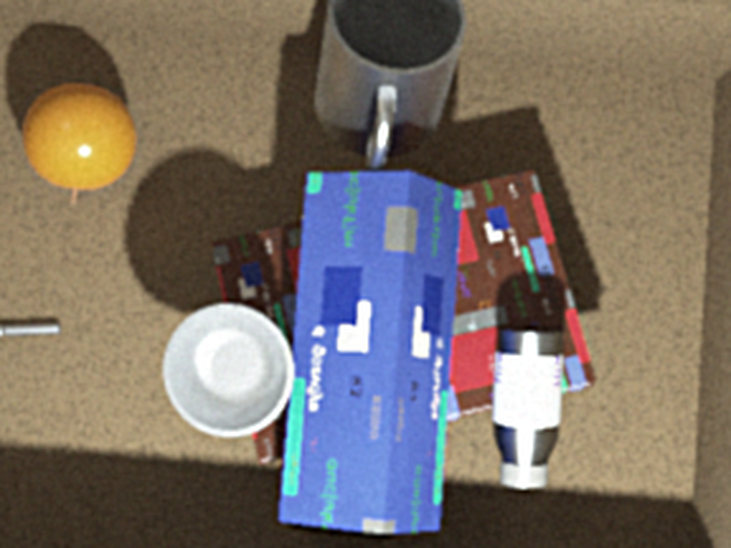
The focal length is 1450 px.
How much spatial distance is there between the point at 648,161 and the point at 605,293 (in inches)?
3.93

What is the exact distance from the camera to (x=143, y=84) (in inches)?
40.46

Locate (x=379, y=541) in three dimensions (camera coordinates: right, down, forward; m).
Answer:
(0.010, 0.184, 0.996)

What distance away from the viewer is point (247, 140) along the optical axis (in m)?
1.03

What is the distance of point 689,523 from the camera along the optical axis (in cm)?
100.5

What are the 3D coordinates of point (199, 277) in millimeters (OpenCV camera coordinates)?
(-116, 3, 1013)

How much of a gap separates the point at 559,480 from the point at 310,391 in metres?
0.23

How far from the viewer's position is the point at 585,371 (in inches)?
36.21

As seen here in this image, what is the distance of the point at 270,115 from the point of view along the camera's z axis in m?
1.03

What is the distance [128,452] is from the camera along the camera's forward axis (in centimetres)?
99.7

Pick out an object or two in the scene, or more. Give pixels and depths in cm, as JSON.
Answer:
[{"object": "bowl", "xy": [227, 371], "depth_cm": 89.5}, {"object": "mug", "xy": [389, 41], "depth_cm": 94.5}]

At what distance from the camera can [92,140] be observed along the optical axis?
0.95 meters

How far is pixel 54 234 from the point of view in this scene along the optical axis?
1.01 m
